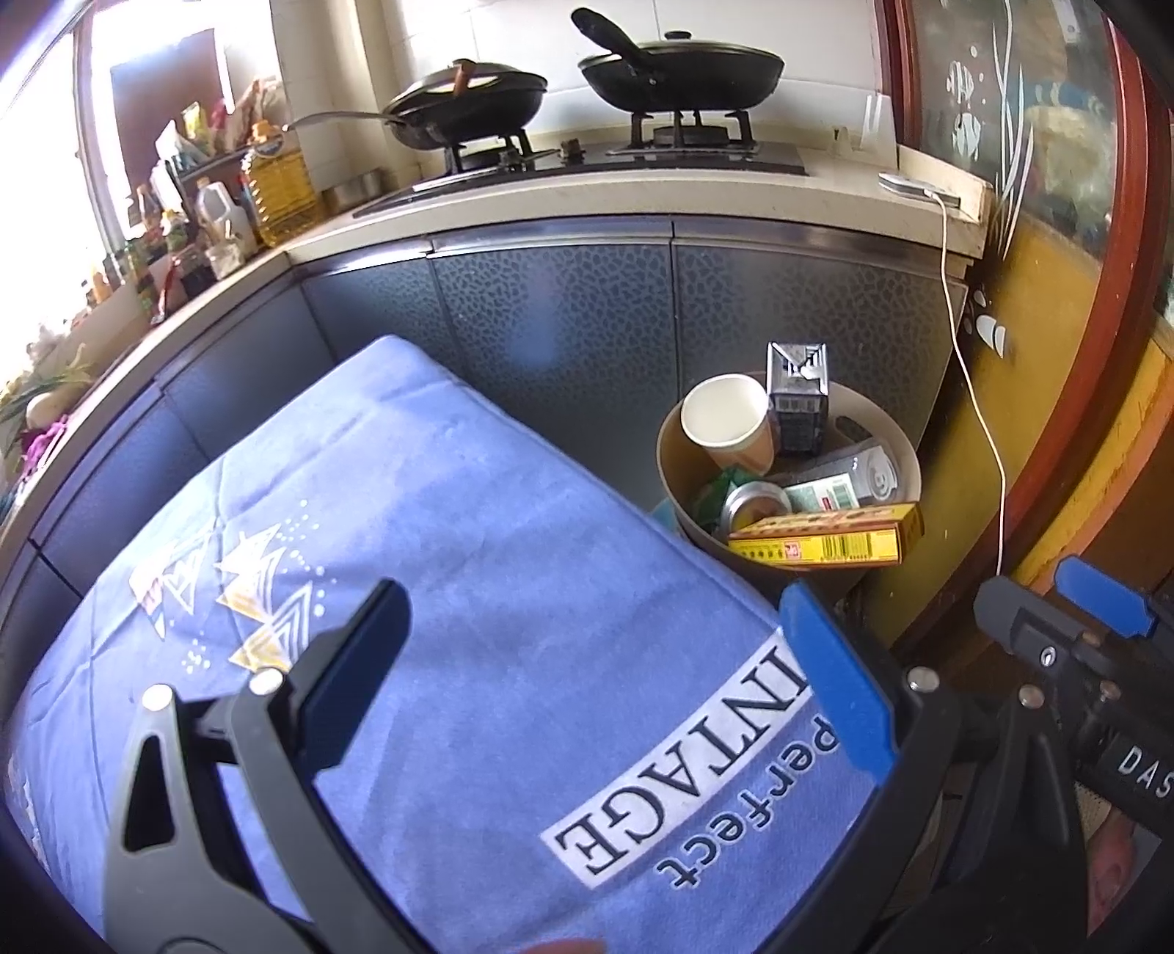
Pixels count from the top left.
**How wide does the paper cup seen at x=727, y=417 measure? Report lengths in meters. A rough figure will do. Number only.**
0.07

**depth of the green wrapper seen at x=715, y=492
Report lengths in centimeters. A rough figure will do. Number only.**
36

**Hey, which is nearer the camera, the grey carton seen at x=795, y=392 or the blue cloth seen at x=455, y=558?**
blue cloth

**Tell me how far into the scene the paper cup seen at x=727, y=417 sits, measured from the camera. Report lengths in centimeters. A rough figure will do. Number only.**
36

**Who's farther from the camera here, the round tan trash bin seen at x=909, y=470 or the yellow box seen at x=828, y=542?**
round tan trash bin

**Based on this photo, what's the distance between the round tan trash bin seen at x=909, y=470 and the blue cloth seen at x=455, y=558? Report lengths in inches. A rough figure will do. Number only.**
13

